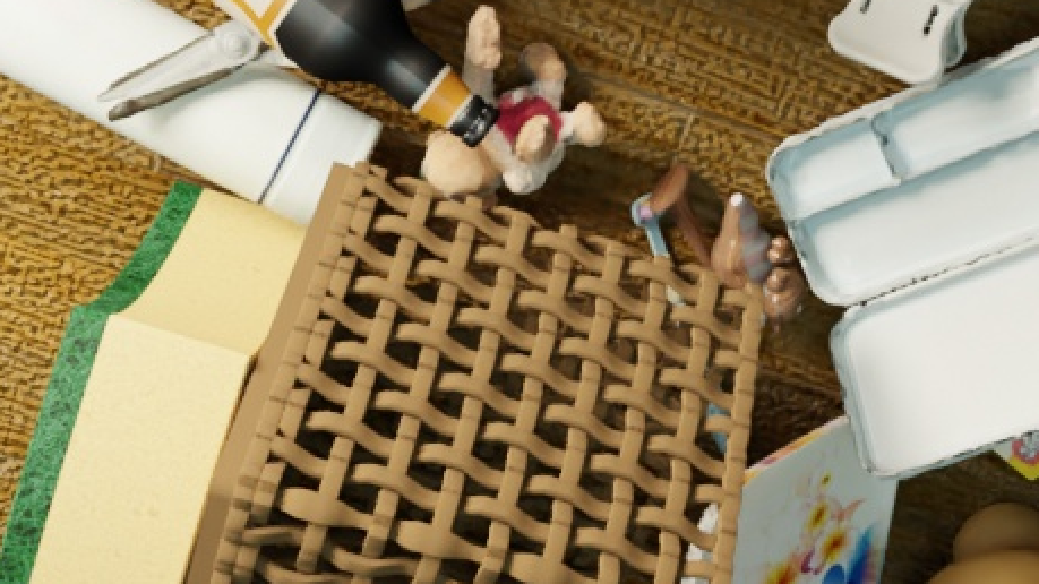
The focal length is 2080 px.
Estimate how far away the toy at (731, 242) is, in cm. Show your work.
Edges: (655, 185), (806, 295)
Physical size ~ 9.6 cm
Size in the image = sqrt((806 - 655)**2 + (295 - 185)**2) = 187 px
Distance = focal length * physical size / size in the image = 2080 * 9.6 / 187 = 106.8 cm
